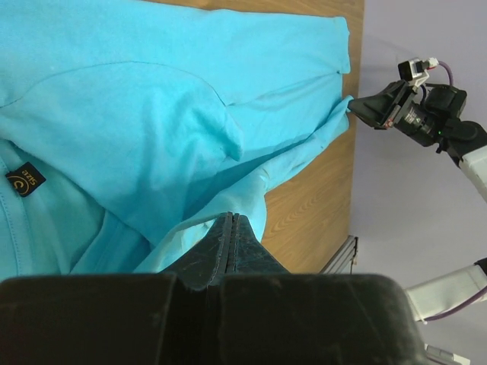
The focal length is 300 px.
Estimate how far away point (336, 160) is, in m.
0.659
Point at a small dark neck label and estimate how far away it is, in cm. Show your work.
Position in the image: (26, 179)
Edge pixels: (17, 169), (34, 188)
Span in pixels = √((34 − 17)² + (188 − 169)²) = 25 px
True span ≈ 1.4 cm
Distance from the camera = focal length × true span ÷ span in pixels = 300 × 1.4 ÷ 25 = 16.8 cm
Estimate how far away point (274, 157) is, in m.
0.417
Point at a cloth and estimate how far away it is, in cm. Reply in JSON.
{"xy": [160, 115], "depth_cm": 24.8}
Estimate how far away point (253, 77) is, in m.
0.347
